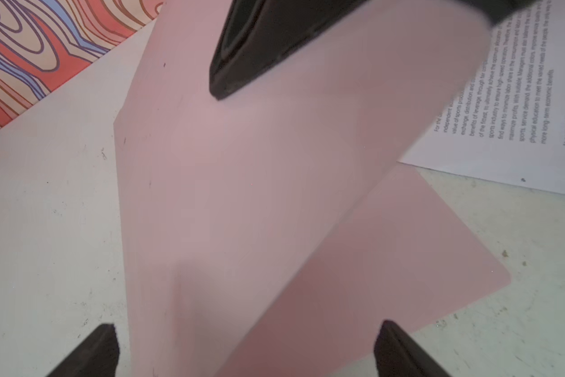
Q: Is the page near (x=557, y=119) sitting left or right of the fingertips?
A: Right
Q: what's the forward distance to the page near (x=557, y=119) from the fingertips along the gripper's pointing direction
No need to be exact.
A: 5 in
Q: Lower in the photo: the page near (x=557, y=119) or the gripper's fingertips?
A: The gripper's fingertips
